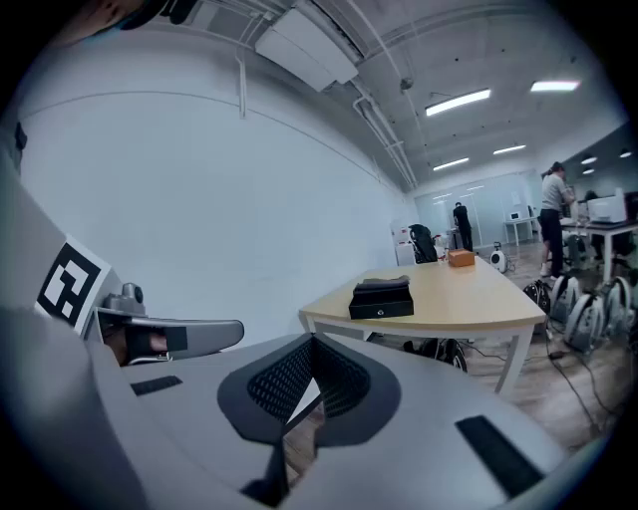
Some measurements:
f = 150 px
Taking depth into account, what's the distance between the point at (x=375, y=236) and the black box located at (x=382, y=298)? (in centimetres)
They're about 135.2 centimetres apart.
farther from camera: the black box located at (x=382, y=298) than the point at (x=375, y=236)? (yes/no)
No.
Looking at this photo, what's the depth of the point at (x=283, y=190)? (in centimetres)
Around 89.3 centimetres.
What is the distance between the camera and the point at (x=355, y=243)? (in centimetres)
Looks like 141.7 centimetres.
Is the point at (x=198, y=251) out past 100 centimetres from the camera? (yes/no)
No.
